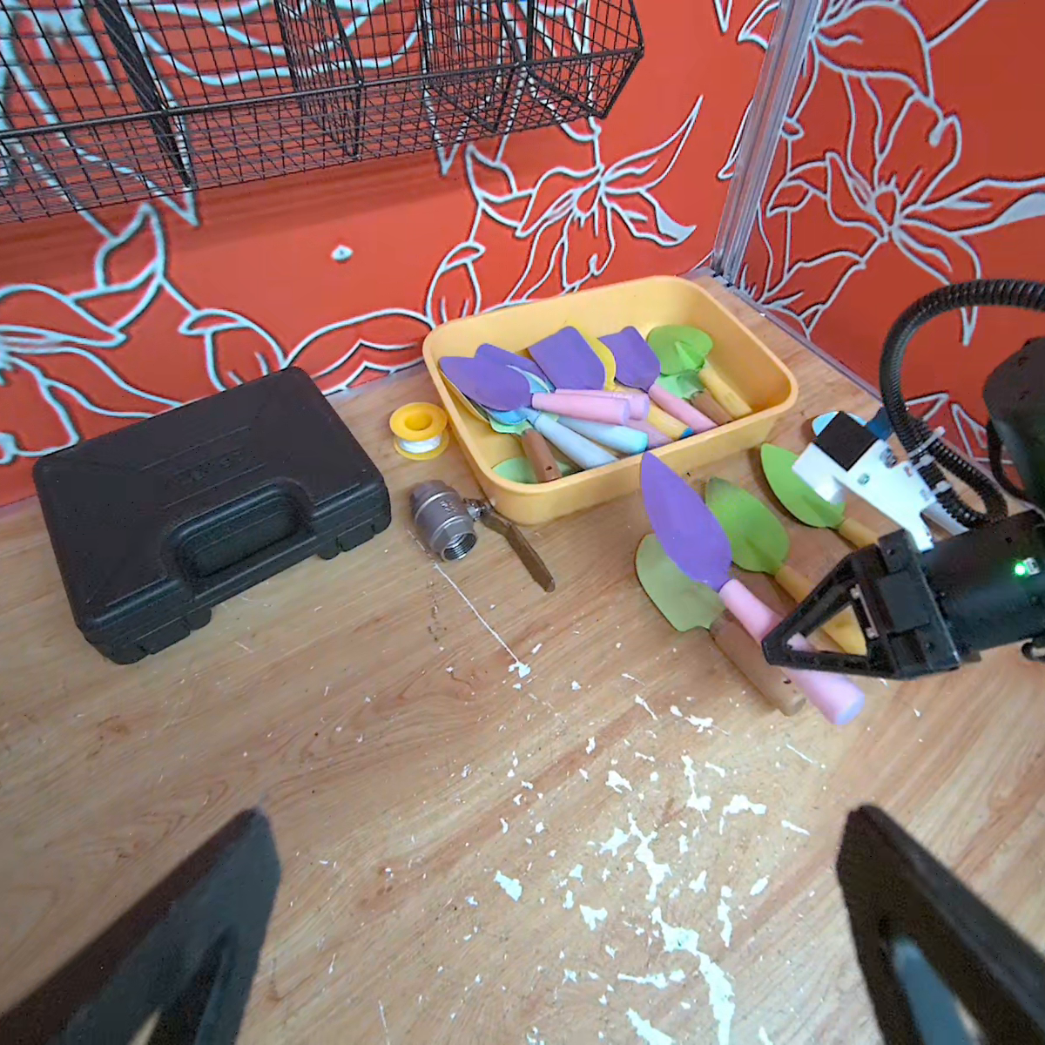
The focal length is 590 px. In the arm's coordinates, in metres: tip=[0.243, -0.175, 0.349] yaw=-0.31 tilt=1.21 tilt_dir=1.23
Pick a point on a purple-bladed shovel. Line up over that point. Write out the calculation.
Purple-bladed shovel: at (686, 528)
Where the gripper would land: (515, 1011)
Gap right in the image ≈ 0.109 m
Gap up in the image ≈ 0.245 m
Image right, in the arm's axes = (cos(yaw), sin(yaw)) = (cos(-0.31), sin(-0.31)) = (0.952, -0.305)
Image up, in the arm's axes = (-sin(yaw), cos(yaw)) = (0.305, 0.952)
Move = gap right × image right + gap up × image up = 0.109 × (0.952, -0.305) + 0.245 × (0.305, 0.952) = (0.178, 0.200) m
Goal = tip + move = (0.243, -0.175) + (0.178, 0.200) = (0.421, 0.025) m
Distance to move = √(0.178² + 0.200²) = 0.268 m
Lined up already (within 0.02 m)? 0.268 ≥ 0.02, so no
